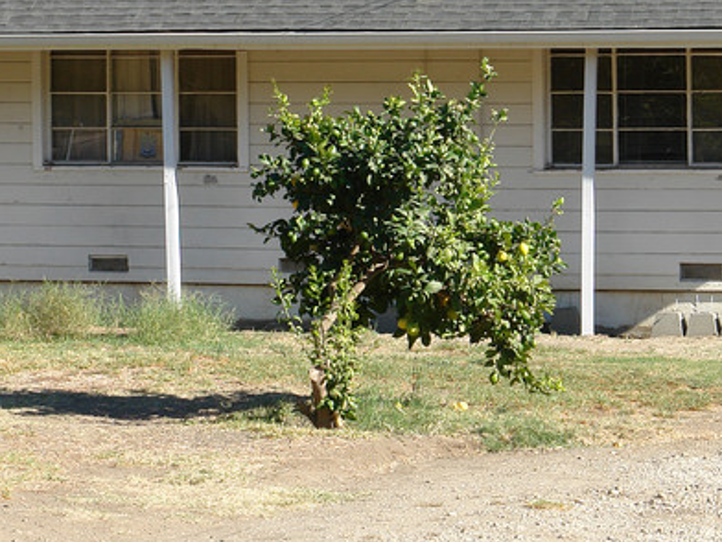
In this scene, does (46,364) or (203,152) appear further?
(203,152)

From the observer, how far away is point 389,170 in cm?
1063

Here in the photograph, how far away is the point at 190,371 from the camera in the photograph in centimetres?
1343

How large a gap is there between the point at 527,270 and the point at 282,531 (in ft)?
9.61

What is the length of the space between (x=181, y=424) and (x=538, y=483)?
2.61m

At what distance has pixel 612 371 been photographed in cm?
1354

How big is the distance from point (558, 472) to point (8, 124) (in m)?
9.07

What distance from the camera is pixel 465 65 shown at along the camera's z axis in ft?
54.4

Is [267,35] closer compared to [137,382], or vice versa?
[137,382]

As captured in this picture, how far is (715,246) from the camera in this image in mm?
16130

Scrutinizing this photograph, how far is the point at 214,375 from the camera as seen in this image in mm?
13331

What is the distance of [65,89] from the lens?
1747 centimetres

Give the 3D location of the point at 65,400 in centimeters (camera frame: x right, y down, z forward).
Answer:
(-184, 80, 1216)

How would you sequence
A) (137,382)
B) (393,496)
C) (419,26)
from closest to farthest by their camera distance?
(393,496)
(137,382)
(419,26)

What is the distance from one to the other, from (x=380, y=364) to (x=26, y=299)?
3.98 metres

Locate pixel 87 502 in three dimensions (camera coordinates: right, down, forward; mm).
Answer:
(-1262, 1065, 9072)

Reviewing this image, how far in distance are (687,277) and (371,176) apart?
20.5 feet

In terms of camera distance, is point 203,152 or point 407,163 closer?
point 407,163

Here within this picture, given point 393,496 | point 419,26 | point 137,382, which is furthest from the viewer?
point 419,26

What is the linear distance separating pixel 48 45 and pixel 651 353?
576 centimetres

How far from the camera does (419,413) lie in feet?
37.8

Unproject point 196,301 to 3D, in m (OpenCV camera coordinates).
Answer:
(-1.41, 0.25, 16.65)

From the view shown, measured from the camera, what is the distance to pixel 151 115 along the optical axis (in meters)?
17.3
